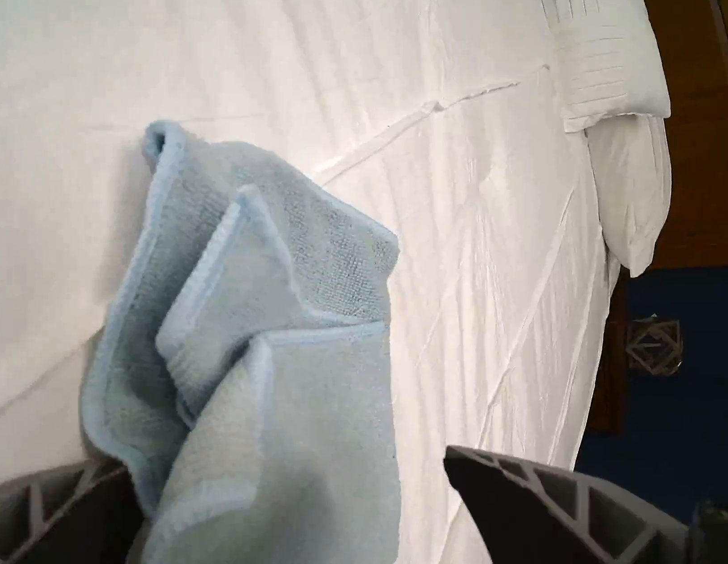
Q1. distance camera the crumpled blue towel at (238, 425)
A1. Somewhere near 9.3 centimetres.

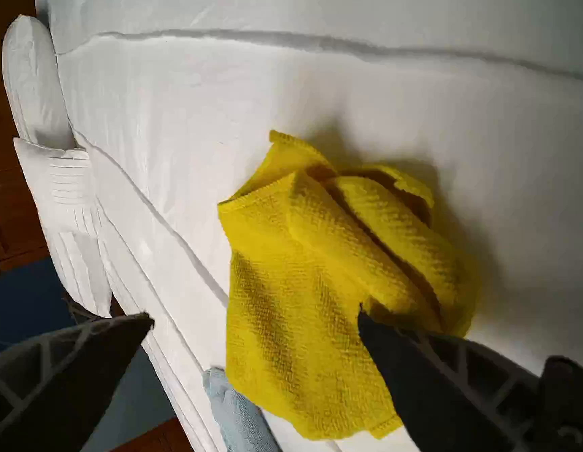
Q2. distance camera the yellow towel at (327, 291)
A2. Somewhere near 14.5 centimetres.

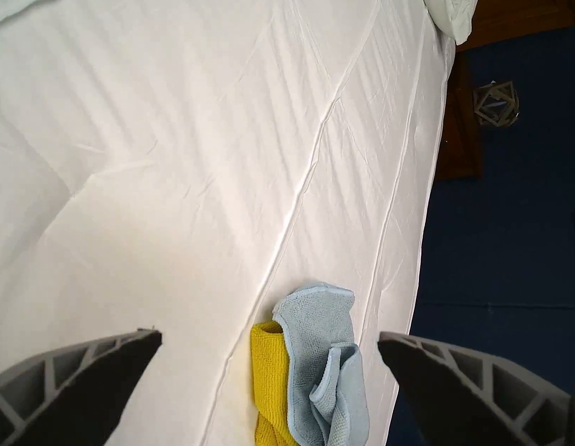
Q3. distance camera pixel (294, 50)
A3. Somewhere near 38.4 centimetres.

